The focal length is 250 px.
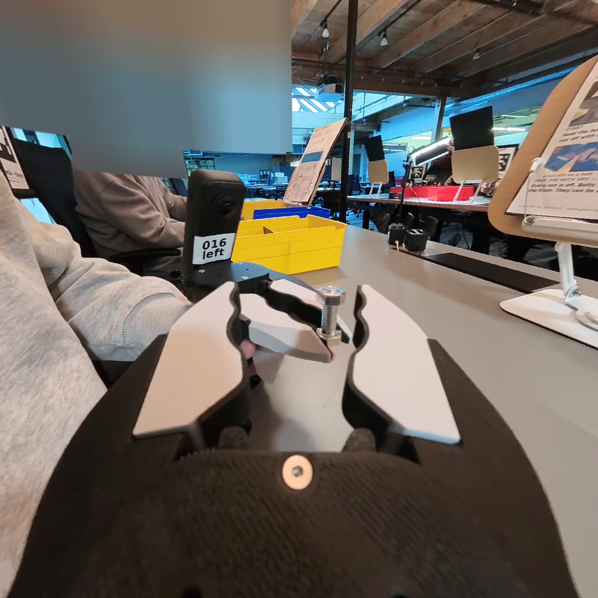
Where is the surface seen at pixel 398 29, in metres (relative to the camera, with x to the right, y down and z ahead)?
(1.839, -4.982, 4.637)

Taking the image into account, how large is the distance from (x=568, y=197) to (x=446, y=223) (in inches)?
109.18

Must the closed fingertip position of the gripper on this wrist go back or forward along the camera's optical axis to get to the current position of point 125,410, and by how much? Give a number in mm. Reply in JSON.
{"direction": "back", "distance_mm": 80}

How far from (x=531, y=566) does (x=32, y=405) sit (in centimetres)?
27.7

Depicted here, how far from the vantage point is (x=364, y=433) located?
61 mm

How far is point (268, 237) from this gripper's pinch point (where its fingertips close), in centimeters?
39.4

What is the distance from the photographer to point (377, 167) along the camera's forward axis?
2.668 metres

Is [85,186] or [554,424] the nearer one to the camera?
[554,424]

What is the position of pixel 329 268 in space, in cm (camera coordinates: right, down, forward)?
(7.6, -7.6, 61.9)

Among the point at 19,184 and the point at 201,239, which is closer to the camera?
the point at 201,239

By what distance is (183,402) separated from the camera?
68 millimetres

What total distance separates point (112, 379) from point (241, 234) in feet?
1.538

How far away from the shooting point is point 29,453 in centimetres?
16.5

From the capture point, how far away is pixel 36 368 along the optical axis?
20.0 cm

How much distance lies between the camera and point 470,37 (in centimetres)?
488.4

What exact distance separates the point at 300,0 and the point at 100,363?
569.0cm

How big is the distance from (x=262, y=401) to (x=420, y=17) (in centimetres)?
677.1

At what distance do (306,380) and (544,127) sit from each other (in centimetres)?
47.9

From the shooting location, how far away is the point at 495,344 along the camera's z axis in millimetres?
322

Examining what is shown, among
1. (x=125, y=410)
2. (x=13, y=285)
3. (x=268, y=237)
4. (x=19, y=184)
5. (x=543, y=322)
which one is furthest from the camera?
(x=19, y=184)

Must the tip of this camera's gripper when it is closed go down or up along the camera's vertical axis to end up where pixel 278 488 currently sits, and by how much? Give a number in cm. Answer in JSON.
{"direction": "down", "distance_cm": 4.3}

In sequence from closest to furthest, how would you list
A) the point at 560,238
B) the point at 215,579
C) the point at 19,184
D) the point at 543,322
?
the point at 215,579 < the point at 560,238 < the point at 543,322 < the point at 19,184

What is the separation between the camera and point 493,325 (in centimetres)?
36.4

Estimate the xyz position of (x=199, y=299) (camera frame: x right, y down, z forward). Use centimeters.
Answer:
(-7.6, 0.0, 19.1)

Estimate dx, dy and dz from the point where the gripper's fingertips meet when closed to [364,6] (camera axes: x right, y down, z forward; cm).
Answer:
(105.1, -471.0, 389.5)

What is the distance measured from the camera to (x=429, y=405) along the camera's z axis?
68 millimetres

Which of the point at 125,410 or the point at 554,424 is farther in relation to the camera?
the point at 554,424
